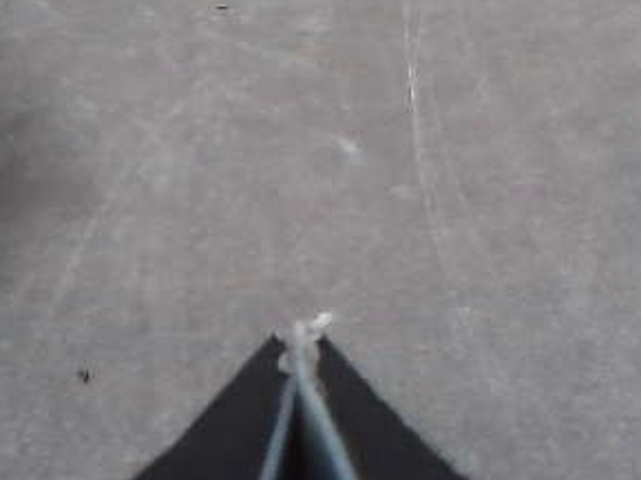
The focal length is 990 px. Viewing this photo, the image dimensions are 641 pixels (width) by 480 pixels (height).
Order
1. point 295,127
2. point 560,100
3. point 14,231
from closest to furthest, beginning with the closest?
point 14,231, point 295,127, point 560,100

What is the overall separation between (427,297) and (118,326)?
9.9 centimetres

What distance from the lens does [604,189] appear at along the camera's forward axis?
38.3 centimetres

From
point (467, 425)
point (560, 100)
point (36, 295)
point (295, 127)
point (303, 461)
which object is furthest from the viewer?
point (560, 100)

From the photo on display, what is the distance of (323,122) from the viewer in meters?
0.410

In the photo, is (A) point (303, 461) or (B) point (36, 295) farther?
(B) point (36, 295)

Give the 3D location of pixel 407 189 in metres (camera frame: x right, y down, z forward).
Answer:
(0.033, -0.019, 0.375)

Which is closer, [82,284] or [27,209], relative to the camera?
[82,284]

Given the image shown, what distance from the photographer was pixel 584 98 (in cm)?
43.8

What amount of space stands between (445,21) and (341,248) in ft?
0.636

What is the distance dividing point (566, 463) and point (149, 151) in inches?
7.72

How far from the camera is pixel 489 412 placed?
0.950 feet

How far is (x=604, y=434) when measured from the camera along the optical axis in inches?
11.29

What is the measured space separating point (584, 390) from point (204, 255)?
0.423ft

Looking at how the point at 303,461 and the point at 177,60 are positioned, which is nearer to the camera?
the point at 303,461

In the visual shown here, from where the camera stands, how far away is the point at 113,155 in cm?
38.1

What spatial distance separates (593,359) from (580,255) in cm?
5.1

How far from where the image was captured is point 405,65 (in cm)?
45.3

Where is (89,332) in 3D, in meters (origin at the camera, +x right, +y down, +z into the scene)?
(-0.070, 0.028, 0.304)

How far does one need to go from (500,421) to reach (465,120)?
0.166m

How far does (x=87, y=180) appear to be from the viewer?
368mm

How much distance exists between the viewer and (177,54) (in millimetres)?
450

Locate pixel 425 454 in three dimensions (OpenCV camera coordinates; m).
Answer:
(0.010, 0.021, 0.099)
